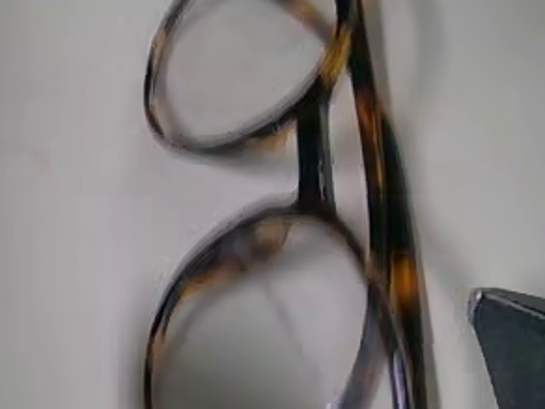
Input: nearer the camera? the spot at <131, 202> or the spot at <8, 0>
Output: The spot at <131, 202>.
Input: In this picture, how far from the camera is the spot at <215, 83>? Report lengths in cm.
Output: ~15.7 centimeters.
Input: quick q: the spot at <68, 94> under 25 centimeters from the cam?
Output: Yes.
Input: Any idea how far the spot at <396, 77> is from the spot at <41, 98>? Report lengths in cm.
Output: ~7.4 centimeters.
Input: What's the distance to the spot at <307, 127> from the camera position? Report lengths in cm.
Output: ~14.8 centimeters.
Input: What is the Euclidean distance between the spot at <68, 94> and the spot at <8, 0>? Report lengths in cm.
Output: ~3.3 centimeters.
